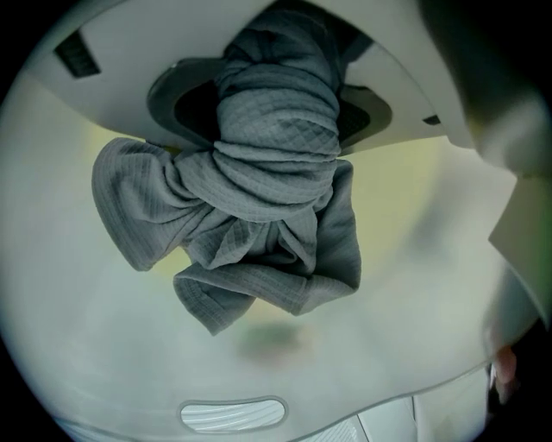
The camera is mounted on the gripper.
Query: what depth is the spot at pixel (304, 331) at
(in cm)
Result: 49.0 centimeters
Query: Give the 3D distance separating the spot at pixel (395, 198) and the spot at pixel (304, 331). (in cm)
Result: 66.7 centimeters
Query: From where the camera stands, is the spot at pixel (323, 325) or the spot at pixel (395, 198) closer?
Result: the spot at pixel (395, 198)
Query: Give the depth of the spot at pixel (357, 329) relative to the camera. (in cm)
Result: 69.1 centimeters
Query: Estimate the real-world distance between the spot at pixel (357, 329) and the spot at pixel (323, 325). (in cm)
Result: 41.2 centimeters
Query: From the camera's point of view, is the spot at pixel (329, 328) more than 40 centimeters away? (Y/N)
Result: Y
